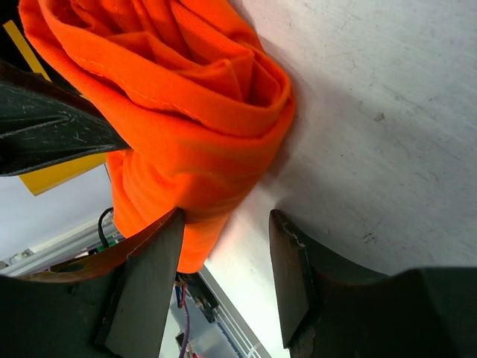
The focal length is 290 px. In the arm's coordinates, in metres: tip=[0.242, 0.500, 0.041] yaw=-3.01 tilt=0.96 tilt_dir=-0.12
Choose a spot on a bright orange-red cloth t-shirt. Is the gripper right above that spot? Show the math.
Bright orange-red cloth t-shirt: at (181, 76)
Spot straight below the gripper: (226, 215)
Offset right in the image ~ -0.005 m
Offset up in the image ~ 0.072 m
Image right, in the arm's axes = (cos(yaw), sin(yaw)) = (cos(-3.01), sin(-3.01)) = (-0.991, -0.131)
Image up, in the arm's axes = (-sin(yaw), cos(yaw)) = (0.131, -0.991)
Move = offset right * image right + offset up * image up = -0.005 * (-0.991, -0.131) + 0.072 * (0.131, -0.991) = (0.014, -0.071) m
Target = tip + move = (0.242, 0.500) + (0.014, -0.071) = (0.256, 0.429) m
Length of the move = sqrt(0.014**2 + (-0.071)**2) = 0.072 m
Lined up (within 0.02 m)? 0.072 >= 0.02, so no
